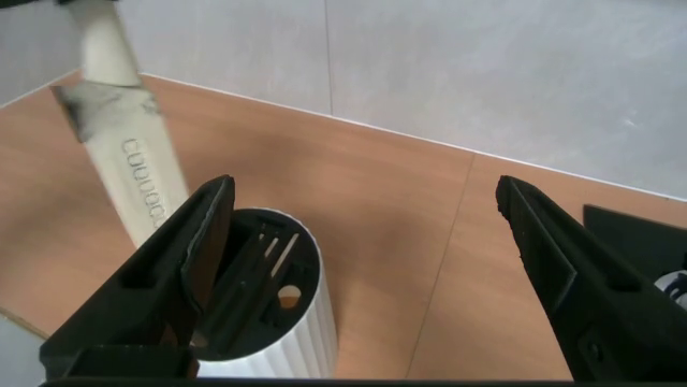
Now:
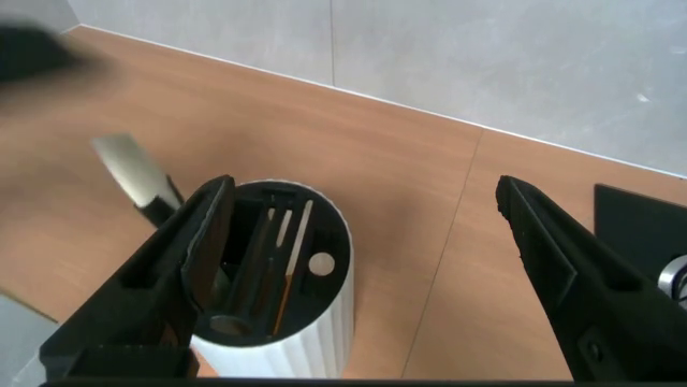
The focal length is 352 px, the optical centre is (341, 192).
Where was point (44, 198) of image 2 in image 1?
[52, 226]
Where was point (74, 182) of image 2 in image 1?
[81, 210]
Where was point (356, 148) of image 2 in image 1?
[353, 174]
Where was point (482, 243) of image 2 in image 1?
[476, 264]
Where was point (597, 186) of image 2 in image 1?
[585, 206]
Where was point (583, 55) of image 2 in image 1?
[564, 84]
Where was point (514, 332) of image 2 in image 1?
[510, 352]
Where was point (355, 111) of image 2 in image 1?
[352, 138]
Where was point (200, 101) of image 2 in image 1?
[203, 131]
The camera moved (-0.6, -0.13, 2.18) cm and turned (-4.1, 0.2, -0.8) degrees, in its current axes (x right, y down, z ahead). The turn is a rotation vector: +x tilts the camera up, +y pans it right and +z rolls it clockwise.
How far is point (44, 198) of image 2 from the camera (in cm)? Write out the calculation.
Same point in image 1: (52, 226)
Lens distortion: small
Without the rotation = (52, 226) rotated by (4.1, -0.2, 0.8) degrees = (51, 197)
Parallax in x = 51 - 44 = 7 px, too small to triangulate
Estimated depth ≈ 60.8 cm
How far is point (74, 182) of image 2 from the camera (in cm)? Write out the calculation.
Same point in image 1: (81, 210)
Lens distortion: small
Without the rotation = (81, 210) rotated by (4.1, -0.2, 0.8) degrees = (79, 181)
Parallax in x = 79 - 74 = 5 px, too small to triangulate
Estimated depth ≈ 63.3 cm
